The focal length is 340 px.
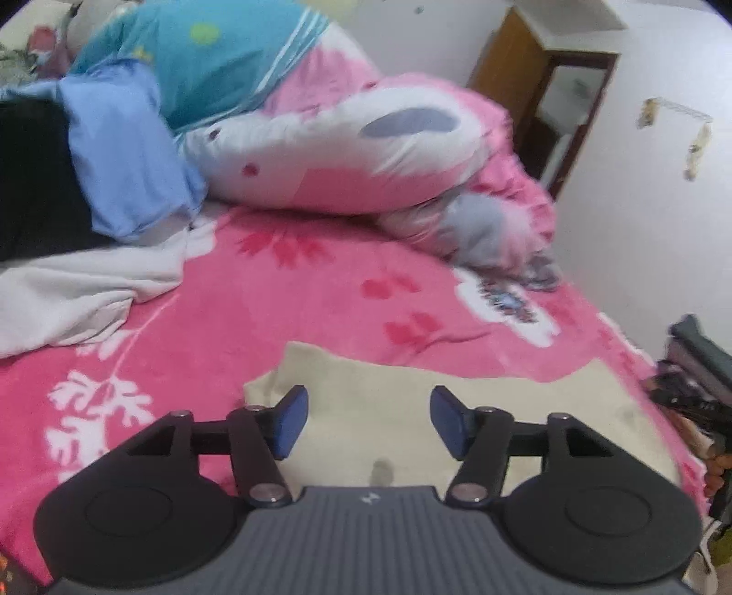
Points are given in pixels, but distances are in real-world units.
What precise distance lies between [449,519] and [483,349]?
0.377 m

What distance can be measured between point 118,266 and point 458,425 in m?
0.268

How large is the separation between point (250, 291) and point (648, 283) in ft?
5.952

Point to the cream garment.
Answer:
(389, 403)

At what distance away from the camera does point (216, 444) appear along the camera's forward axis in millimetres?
85

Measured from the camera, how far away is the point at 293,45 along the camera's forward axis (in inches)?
19.59

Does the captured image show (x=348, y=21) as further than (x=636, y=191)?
Yes

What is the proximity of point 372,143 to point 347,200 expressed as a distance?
10.0 centimetres

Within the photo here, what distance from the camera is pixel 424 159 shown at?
485mm

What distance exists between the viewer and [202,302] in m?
0.280

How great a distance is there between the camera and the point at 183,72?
13.55 inches

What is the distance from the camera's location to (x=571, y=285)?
3.256ft

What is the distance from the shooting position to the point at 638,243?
1.362m

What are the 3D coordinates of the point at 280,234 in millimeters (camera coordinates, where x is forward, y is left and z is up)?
(453, 122, 110)

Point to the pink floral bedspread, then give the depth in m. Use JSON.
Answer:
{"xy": [284, 298], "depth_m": 0.336}

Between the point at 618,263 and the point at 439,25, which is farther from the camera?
the point at 439,25

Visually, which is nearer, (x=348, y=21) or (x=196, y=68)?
(x=196, y=68)

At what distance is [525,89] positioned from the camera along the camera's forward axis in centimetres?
212.7

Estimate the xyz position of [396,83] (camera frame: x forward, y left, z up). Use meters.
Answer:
(0.508, -0.050, 0.410)
